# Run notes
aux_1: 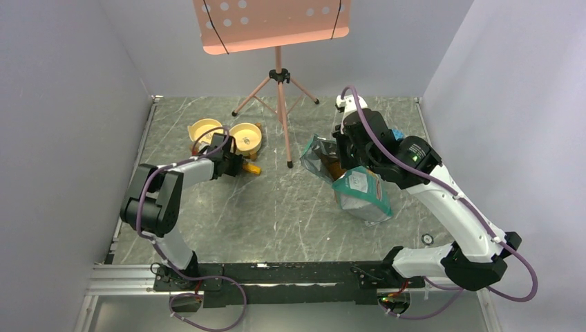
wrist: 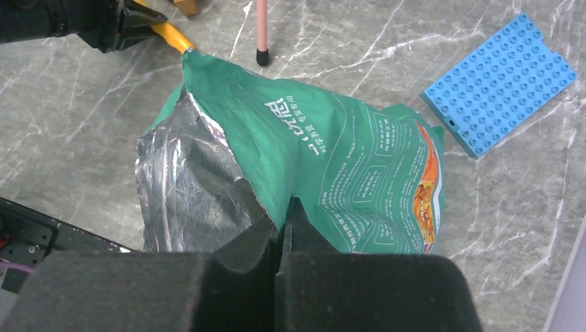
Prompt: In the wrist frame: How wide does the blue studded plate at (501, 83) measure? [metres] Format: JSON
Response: {"result_m": 0.127}

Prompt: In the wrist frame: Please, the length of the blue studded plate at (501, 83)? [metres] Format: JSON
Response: {"result_m": 0.189}

